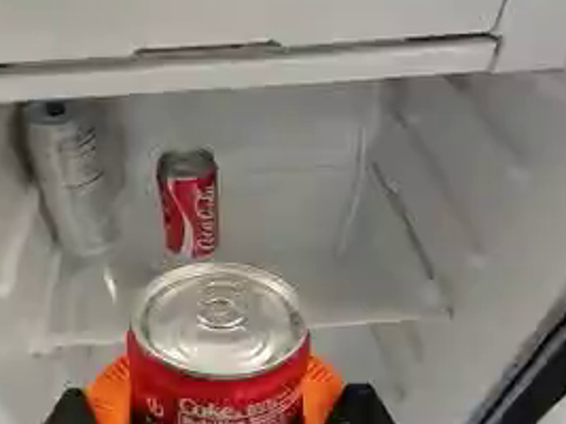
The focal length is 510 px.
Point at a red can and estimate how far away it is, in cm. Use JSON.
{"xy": [223, 325], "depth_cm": 14.0}
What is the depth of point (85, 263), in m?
0.588
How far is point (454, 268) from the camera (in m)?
0.462
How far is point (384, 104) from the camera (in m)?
0.585
